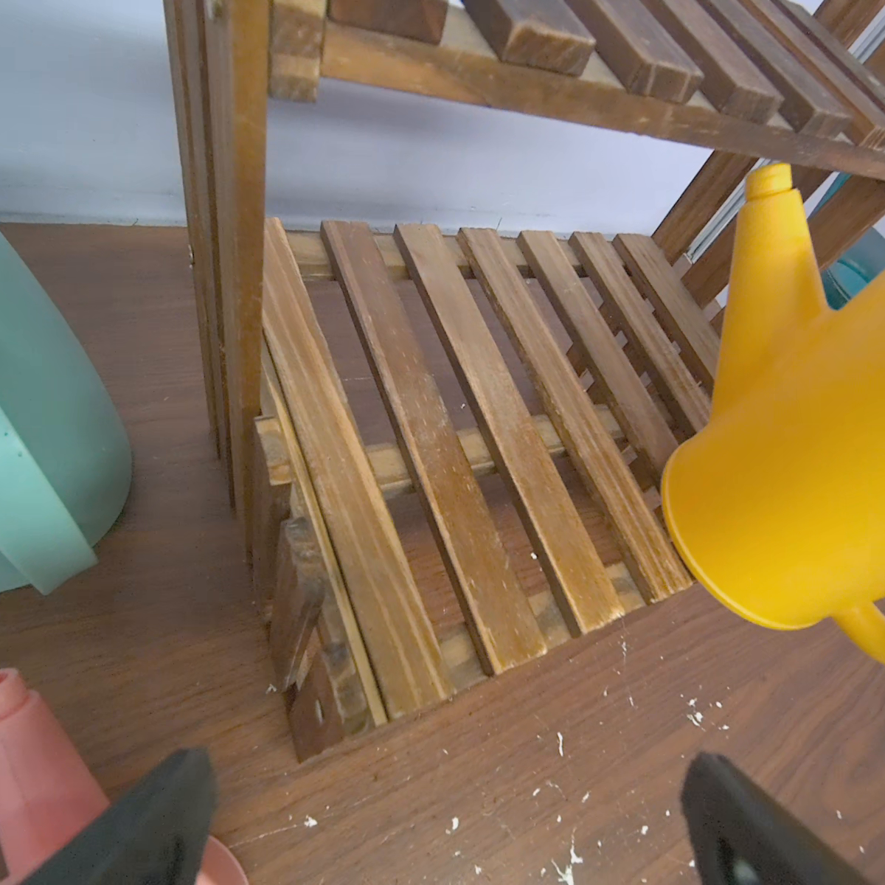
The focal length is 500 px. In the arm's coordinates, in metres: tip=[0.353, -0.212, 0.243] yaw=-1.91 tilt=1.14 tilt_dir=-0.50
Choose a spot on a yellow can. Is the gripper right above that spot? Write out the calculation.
Yellow can: at (869, 476)
Where the gripper would land: (304, 834)
Error right in the image: about 0.133 m
Error up in the image: about 0.078 m
Image right, in the arm's axes = (cos(yaw), sin(yaw)) = (cos(-1.91), sin(-1.91)) = (-0.333, -0.943)
Image up, in the arm's axes = (-sin(yaw), cos(yaw)) = (0.943, -0.333)
Move = error right * image right + error up * image up = 0.133 * (-0.333, -0.943) + 0.078 * (0.943, -0.333) = (0.029, -0.151) m
Target = tip + move = (0.353, -0.212) + (0.029, -0.151) = (0.382, -0.363) m
Distance to move = sqrt(0.029^2 + (-0.151)^2) = 0.154 m
Lined up (within 0.02 m)? 0.154 >= 0.02, so no
